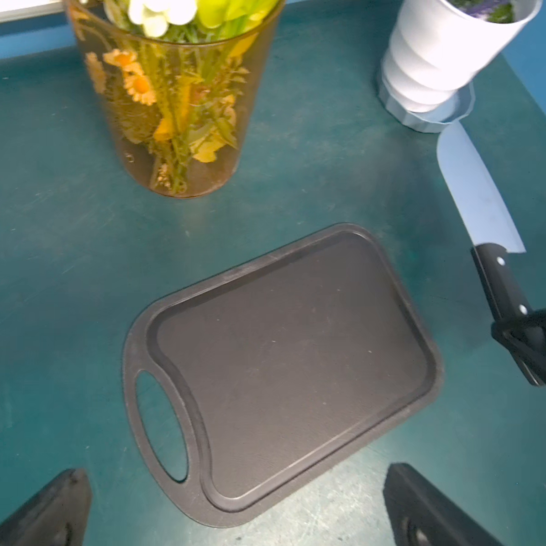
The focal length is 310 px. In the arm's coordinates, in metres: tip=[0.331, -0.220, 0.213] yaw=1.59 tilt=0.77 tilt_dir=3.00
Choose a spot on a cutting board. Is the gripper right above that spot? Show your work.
Cutting board: pixel (284, 370)
Where the gripper would land: (206, 413)
Gap right in the picture ≈ 0.075 m
Gap up in the picture ≈ 0.036 m
Picture right, in the arm's axes = (cos(yaw), sin(yaw)) = (cos(1.59), sin(1.59)) = (-0.019, 1.000)
Picture up, in the arm's axes = (-sin(yaw), cos(yaw)) = (-1.000, -0.019)
Move = gap right · picture right + gap up · picture up = 0.075 · (-0.019, 1.000) + 0.036 · (-1.000, -0.019) = (-0.037, 0.074) m
Goal = tip + move = (0.331, -0.220) + (-0.037, 0.074) = (0.294, -0.146) m
Distance to move = √((-0.037)² + 0.074²) = 0.083 m
Lined up (within 0.02 m)? 0.083 ≥ 0.02, so no
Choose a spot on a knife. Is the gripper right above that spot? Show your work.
Knife: pixel (477, 190)
Where the gripper would land: (206, 413)
Gap right in the picture ≈ 0.274 m
Gap up in the picture ≈ 0.207 m
Picture right, in the arm's axes = (cos(yaw), sin(yaw)) = (cos(1.59), sin(1.59)) = (-0.019, 1.000)
Picture up, in the arm's axes = (-sin(yaw), cos(yaw)) = (-1.000, -0.019)
Move = gap right · picture right + gap up · picture up = 0.274 · (-0.019, 1.000) + 0.207 · (-1.000, -0.019) = (-0.212, 0.270) m
Goal = tip + move = (0.331, -0.220) + (-0.212, 0.270) = (0.119, 0.050) m
Distance to move = √((-0.212)² + 0.270²) = 0.343 m
Lined up (within 0.02 m)? 0.343 ≥ 0.02, so no
